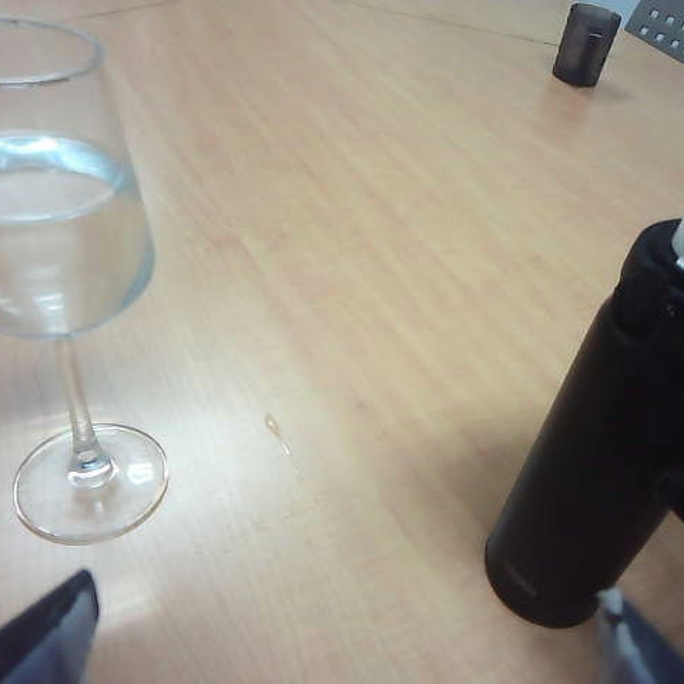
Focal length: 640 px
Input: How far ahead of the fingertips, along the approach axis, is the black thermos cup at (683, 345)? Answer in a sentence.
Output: It's 12.3 centimeters.
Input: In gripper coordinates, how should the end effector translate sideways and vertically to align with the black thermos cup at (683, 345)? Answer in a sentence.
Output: It's 9.9 centimeters to the right and 2.5 centimeters down in the gripper's frame.
